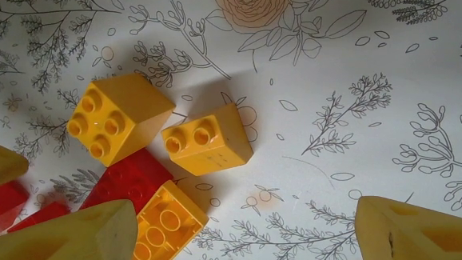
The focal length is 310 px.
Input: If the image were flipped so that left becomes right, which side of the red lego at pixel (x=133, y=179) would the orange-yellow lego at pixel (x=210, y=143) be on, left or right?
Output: left
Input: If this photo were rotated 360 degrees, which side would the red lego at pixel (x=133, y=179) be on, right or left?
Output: left
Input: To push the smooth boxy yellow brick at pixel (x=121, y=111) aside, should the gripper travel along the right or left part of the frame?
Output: left
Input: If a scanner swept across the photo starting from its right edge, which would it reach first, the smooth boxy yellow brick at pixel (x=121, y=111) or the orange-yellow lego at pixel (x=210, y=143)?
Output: the orange-yellow lego
